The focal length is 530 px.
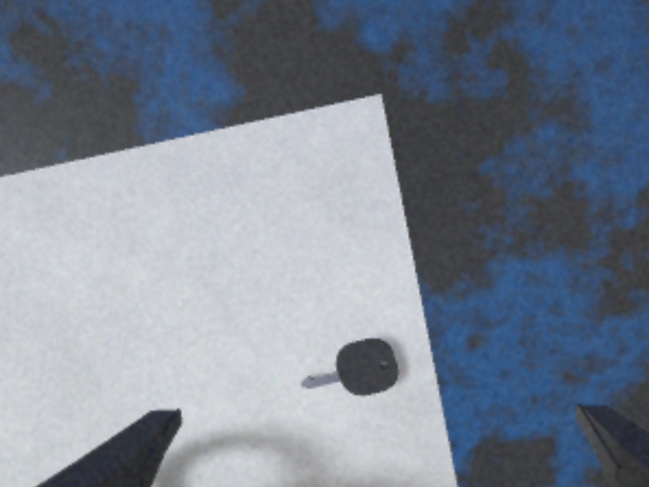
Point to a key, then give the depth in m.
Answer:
[361,367], 0.240 m

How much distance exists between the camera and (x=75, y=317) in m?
0.253

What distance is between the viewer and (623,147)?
20.4 centimetres

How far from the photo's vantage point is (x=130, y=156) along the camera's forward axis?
0.751ft

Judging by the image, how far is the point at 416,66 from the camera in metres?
0.206

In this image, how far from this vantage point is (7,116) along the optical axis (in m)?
0.231

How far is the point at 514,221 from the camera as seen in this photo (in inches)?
8.56
